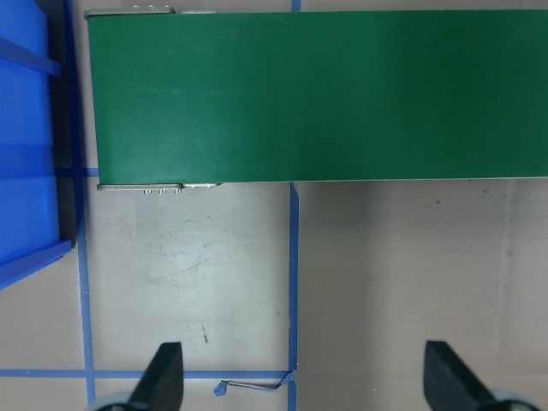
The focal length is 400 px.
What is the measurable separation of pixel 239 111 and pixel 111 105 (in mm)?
118

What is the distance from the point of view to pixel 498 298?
471mm

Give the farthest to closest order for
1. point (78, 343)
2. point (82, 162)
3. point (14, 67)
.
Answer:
point (78, 343) → point (82, 162) → point (14, 67)

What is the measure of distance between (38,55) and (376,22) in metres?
0.327

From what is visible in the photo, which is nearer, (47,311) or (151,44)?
(151,44)

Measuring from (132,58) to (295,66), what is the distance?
0.492ft

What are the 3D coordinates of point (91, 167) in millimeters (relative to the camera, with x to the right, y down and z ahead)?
(-210, -42, 443)

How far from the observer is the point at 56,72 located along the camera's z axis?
41.8 cm

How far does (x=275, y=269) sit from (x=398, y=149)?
0.193 m

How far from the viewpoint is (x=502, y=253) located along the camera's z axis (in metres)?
0.462

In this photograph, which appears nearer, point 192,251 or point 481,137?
point 481,137

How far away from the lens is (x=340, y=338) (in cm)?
47.7

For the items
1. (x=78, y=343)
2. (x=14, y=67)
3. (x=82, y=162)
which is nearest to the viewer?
(x=14, y=67)

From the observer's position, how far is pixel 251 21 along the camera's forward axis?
0.365m

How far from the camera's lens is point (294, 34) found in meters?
0.367

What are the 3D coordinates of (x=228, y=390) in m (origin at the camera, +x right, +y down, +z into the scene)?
(-0.064, 0.223, 0.481)

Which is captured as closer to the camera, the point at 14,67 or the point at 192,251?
the point at 14,67

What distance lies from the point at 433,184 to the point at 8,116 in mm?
430

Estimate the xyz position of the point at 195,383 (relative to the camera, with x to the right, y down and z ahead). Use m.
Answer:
(-0.103, 0.214, 0.481)

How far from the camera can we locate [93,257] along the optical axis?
0.459 m

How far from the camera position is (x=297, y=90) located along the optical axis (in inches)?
14.64

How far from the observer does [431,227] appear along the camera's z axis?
0.456 metres

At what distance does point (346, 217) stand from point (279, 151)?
12.5 cm
